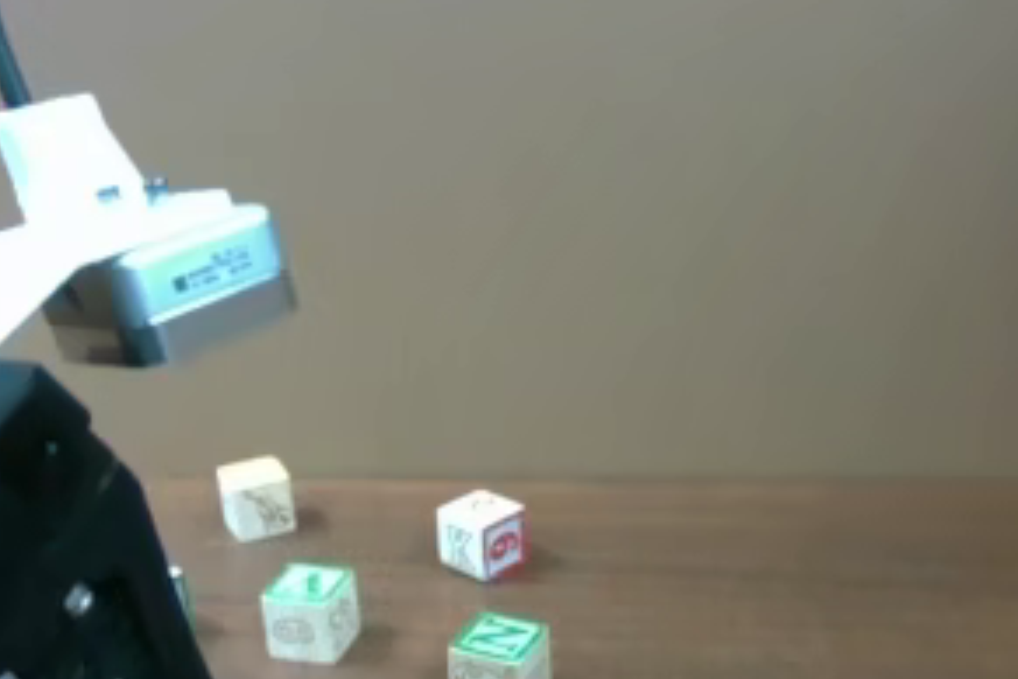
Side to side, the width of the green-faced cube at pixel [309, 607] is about 4 centimetres.
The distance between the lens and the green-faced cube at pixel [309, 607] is 46 centimetres.
